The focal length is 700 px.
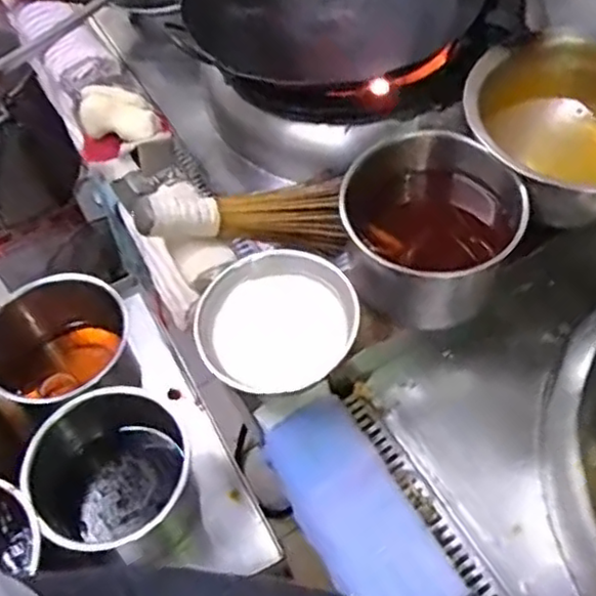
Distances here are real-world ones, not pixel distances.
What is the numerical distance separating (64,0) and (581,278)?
1.007 meters

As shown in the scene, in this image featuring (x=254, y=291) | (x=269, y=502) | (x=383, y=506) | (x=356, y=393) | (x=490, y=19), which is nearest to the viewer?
(x=383, y=506)

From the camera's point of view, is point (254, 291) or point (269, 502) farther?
point (269, 502)

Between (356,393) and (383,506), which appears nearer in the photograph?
(383,506)

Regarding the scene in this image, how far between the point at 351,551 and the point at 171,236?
0.411 metres

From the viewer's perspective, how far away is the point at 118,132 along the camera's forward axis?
1001 mm

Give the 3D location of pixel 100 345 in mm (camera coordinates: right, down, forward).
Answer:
(-241, 58, 864)

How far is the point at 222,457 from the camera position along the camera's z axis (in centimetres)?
84.2

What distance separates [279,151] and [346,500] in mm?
650

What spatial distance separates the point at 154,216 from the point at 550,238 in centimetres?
46.6

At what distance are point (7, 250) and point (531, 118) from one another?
1.284 m

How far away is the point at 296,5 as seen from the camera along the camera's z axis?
1151mm

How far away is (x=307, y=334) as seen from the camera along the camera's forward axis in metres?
0.720

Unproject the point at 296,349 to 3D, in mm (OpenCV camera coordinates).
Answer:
(-1, 52, 718)

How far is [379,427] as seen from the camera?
0.806 meters

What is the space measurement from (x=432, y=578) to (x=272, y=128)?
0.727 metres

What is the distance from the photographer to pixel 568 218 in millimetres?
799

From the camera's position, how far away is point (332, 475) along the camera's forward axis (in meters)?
0.709

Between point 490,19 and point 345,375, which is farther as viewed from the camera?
point 490,19

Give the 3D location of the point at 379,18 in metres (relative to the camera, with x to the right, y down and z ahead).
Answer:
(0.138, -0.473, 1.167)

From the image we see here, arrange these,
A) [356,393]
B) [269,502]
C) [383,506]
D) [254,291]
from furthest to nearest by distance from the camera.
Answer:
[269,502] → [356,393] → [254,291] → [383,506]

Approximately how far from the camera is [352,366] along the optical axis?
82.7cm

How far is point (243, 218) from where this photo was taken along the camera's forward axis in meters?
0.876
